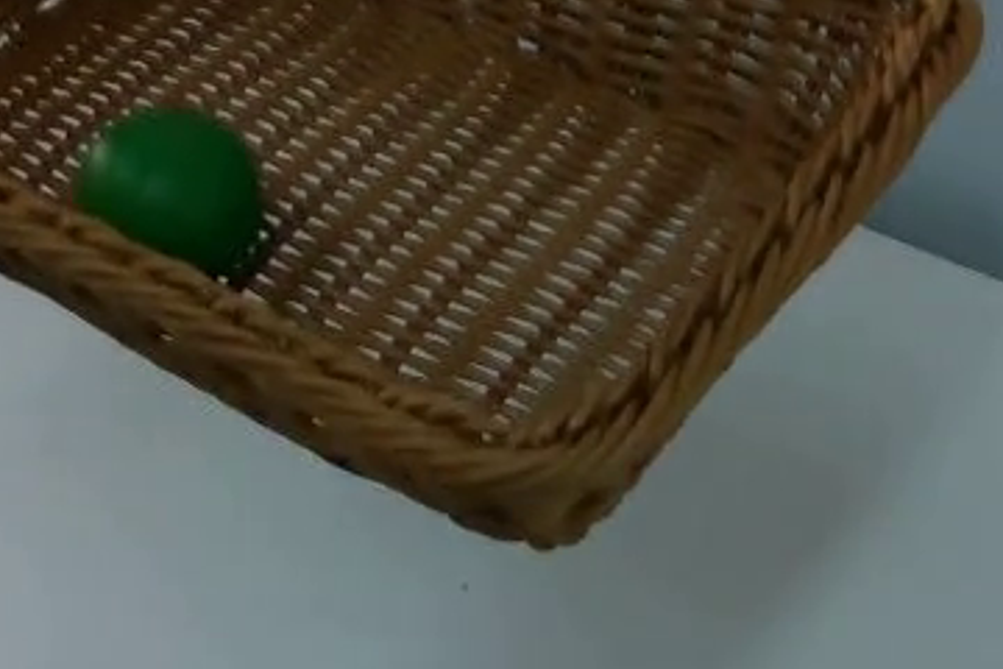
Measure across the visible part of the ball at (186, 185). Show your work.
Actual size ≈ 4.7 cm
Edge pixels: (93, 142), (265, 222)
Size in the image = √((265 − 93)² + (222 − 142)²) = 190 px
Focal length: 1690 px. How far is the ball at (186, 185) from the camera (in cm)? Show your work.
Depth = focal length × actual size / size in the image = 1690 × 4.7 / 190 = 41.8 cm
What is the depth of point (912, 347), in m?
0.75
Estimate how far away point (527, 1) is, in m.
0.48
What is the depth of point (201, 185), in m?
0.43
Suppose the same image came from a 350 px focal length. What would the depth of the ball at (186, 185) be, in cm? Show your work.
Depth = focal length × actual size / size in the image = 350 × 4.7 / 190 = 8.7 cm
